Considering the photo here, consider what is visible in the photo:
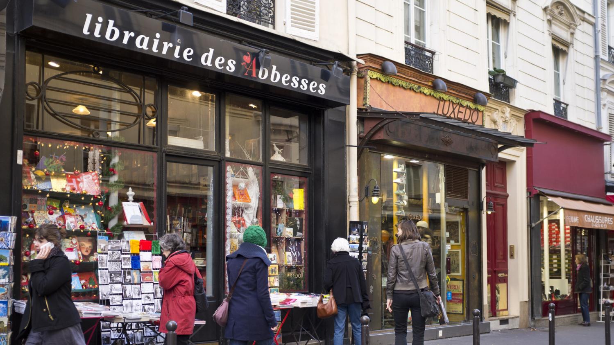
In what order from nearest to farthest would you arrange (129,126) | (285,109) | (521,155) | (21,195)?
(21,195)
(129,126)
(285,109)
(521,155)

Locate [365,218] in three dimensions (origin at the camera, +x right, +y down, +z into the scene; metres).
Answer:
(0.94, 0.75, 11.32)

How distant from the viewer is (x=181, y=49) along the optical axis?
8328mm

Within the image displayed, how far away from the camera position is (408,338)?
11.6m

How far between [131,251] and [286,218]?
283cm

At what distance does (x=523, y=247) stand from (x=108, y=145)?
10318 mm

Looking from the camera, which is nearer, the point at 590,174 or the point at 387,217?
the point at 387,217

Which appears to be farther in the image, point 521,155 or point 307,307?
point 521,155

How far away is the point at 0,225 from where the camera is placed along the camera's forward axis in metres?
6.66

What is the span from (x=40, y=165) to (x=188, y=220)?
2.13 m

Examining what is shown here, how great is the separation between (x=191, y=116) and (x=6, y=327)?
3.62 m

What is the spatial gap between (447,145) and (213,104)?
4977mm

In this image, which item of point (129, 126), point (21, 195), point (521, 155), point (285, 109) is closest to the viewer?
point (21, 195)

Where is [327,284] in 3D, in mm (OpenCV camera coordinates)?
(277, 1516, 9453)

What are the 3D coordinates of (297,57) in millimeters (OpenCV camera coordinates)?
(-132, -1679, 10250)

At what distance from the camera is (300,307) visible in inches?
380

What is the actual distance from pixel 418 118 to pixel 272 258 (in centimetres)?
320

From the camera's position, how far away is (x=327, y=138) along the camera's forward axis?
10.7 metres

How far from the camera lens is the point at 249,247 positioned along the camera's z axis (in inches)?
269

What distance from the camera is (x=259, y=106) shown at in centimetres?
1012

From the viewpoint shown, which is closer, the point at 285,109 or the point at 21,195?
the point at 21,195

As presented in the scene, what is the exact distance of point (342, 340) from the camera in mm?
9578

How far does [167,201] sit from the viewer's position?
8.81 meters
